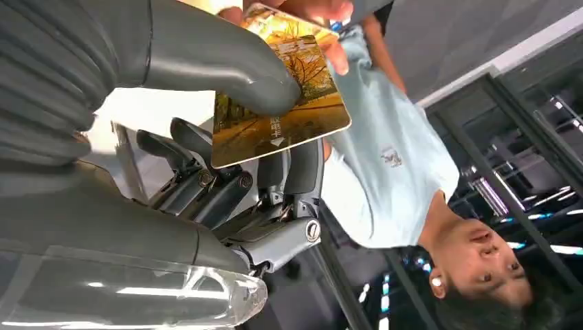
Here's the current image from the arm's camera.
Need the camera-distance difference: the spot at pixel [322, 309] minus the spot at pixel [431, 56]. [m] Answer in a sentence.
The extra depth of the spot at pixel [322, 309] over the spot at pixel [431, 56] is 0.92 m.
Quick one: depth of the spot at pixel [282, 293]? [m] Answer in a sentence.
From the lens, the spot at pixel [282, 293] is about 3.47 m away.
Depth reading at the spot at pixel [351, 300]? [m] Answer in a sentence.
From where the picture was taken, the spot at pixel [351, 300] is about 3.07 m away.
